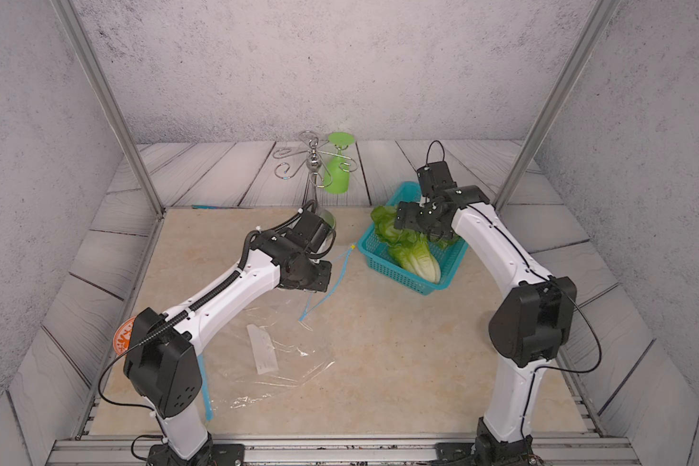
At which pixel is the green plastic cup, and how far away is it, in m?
(336, 173), 1.083 m
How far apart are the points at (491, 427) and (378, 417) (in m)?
0.247
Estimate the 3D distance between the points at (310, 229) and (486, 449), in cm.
51.4
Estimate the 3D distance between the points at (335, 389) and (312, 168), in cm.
56.8
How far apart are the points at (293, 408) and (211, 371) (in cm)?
21.7
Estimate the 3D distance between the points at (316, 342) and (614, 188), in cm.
77.2
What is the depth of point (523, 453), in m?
0.654
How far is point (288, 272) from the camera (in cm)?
59.8
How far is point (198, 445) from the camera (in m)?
0.628
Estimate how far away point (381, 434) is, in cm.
80.1
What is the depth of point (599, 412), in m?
0.848
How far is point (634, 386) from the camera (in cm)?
77.0
